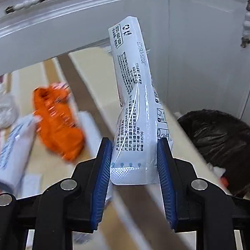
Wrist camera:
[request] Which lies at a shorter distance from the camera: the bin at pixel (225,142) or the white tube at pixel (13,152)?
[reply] white tube
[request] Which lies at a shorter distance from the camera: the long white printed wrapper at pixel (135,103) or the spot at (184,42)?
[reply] long white printed wrapper at pixel (135,103)
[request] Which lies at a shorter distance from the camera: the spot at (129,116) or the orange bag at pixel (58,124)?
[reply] spot at (129,116)
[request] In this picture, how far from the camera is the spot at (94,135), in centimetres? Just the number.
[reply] 24.9
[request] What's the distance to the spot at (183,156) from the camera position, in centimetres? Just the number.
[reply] 23.3
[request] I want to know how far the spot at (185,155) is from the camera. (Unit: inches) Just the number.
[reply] 9.2
